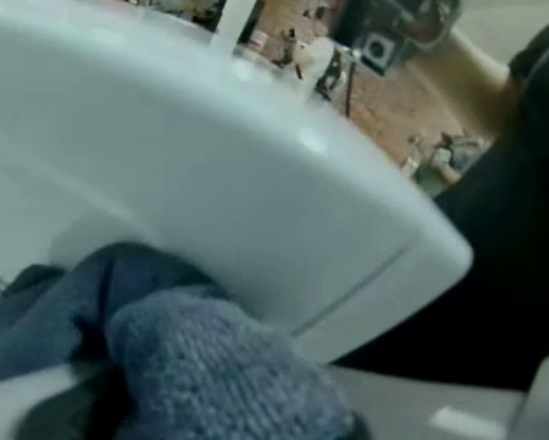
i need the depth for the surface at (379, 128)
Give it in m.

approximately 4.8 meters

How far is the surface at (272, 9) away from the surface at (379, 128), in m?

approximately 2.7 meters

Which lies at the greater depth: the surface at (348, 11) or the surface at (374, 83)?

the surface at (374, 83)

how far away is the surface at (272, 9) from the camera in this shot
Give it in m.

approximately 3.8 meters

